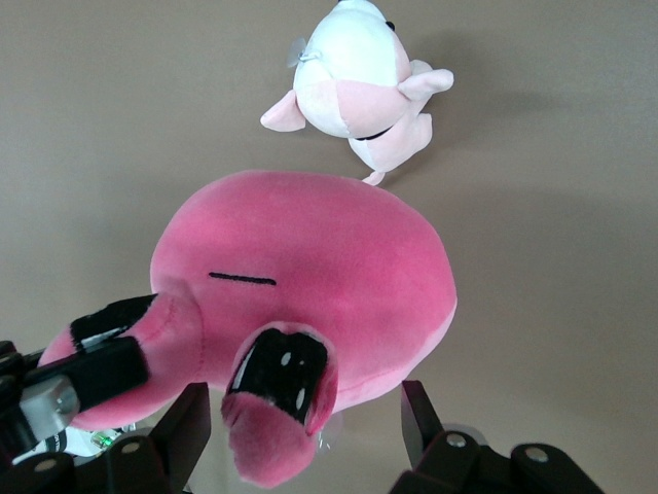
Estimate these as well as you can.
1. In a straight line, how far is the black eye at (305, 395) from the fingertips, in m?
~0.001 m
